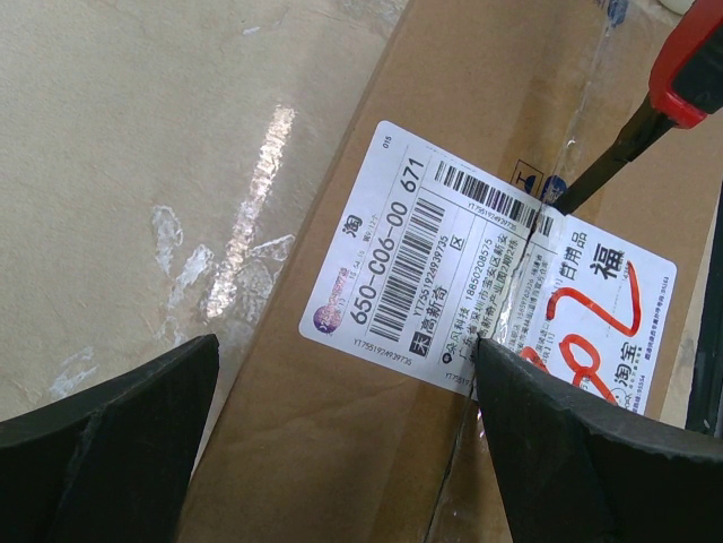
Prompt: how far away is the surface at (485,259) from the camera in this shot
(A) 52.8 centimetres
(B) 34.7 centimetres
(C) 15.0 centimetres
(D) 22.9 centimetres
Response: (C) 15.0 centimetres

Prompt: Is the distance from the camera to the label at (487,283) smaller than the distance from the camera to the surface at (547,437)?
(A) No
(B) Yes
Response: (A) No

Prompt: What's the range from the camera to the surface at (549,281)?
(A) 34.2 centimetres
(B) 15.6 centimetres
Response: (B) 15.6 centimetres

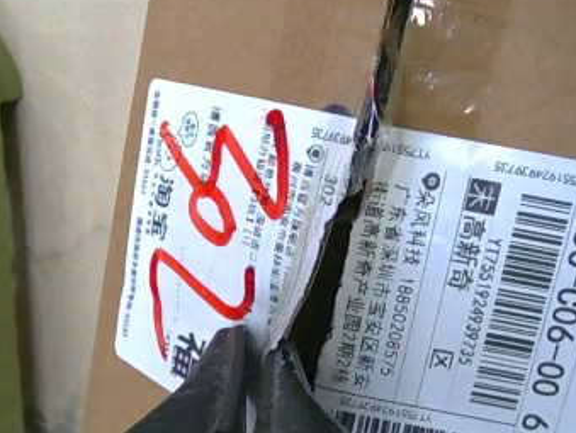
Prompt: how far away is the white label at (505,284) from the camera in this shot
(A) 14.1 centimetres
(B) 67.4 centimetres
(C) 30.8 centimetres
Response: (A) 14.1 centimetres

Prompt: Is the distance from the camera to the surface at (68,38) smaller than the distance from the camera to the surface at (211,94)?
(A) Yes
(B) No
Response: (B) No

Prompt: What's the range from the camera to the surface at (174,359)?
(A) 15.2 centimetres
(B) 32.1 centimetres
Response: (A) 15.2 centimetres

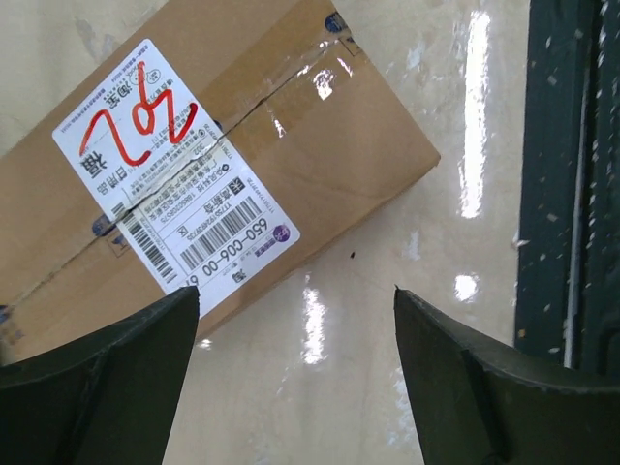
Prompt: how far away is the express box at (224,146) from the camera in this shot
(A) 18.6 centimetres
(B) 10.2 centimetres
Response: (A) 18.6 centimetres

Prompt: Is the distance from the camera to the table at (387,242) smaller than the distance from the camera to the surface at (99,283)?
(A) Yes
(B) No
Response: (B) No

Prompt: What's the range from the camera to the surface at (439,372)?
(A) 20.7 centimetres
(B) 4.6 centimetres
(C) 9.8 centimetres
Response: (C) 9.8 centimetres

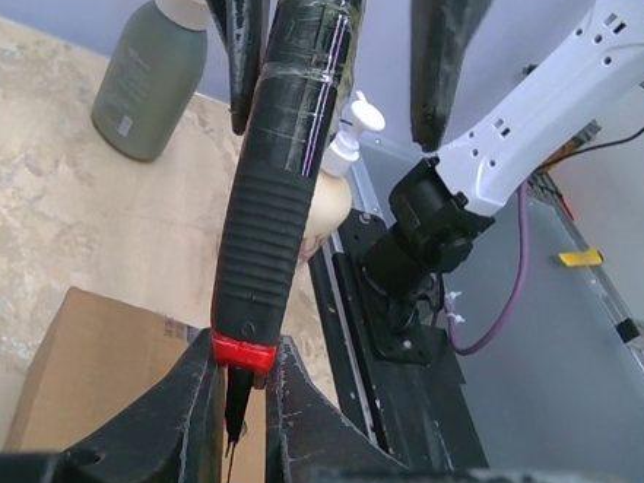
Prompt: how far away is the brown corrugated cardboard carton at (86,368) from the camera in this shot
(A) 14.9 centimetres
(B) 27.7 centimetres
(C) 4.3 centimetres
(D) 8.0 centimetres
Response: (B) 27.7 centimetres

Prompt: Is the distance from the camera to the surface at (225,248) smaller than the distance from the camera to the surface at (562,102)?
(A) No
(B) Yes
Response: (B) Yes

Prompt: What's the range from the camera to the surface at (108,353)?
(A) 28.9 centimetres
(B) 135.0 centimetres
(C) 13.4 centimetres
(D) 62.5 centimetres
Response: (A) 28.9 centimetres

